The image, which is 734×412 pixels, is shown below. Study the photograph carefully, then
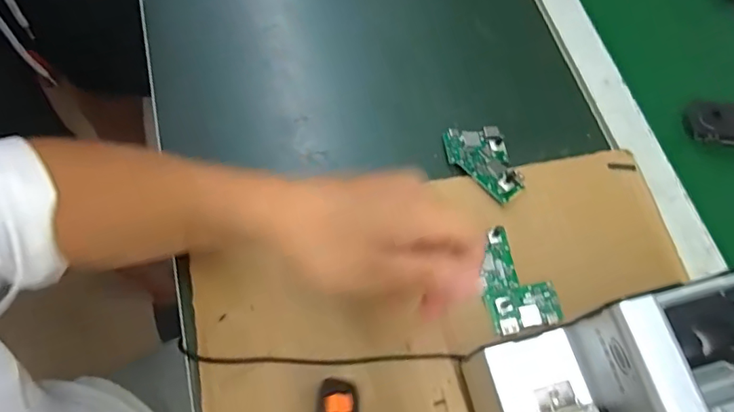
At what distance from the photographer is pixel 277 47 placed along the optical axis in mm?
497

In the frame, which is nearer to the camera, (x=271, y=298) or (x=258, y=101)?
(x=271, y=298)

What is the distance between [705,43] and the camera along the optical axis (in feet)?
2.12

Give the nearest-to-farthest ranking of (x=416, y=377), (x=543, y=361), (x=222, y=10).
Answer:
(x=543, y=361), (x=416, y=377), (x=222, y=10)

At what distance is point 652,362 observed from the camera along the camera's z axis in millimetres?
249

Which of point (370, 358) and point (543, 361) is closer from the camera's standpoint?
point (543, 361)

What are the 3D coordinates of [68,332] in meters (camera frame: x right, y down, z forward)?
(-0.554, 0.235, 0.957)

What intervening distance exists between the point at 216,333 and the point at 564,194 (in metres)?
0.31

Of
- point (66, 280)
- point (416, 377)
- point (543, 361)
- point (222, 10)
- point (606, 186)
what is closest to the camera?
point (543, 361)

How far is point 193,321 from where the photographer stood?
383 mm

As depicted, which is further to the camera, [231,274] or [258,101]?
[258,101]

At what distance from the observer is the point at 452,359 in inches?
15.05

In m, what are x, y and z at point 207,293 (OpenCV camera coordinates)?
(-0.120, 0.066, 0.388)

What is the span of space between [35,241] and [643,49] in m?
0.73

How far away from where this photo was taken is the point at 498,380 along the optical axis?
12.13 inches

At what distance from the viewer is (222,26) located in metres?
0.51

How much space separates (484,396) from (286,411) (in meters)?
0.14

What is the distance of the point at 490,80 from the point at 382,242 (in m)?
0.28

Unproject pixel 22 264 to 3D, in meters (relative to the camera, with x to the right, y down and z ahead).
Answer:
(-0.210, 0.036, 0.313)

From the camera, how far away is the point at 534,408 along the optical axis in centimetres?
30.1

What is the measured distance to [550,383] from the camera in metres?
0.30

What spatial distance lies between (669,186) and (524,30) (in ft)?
0.67

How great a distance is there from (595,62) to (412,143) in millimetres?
214
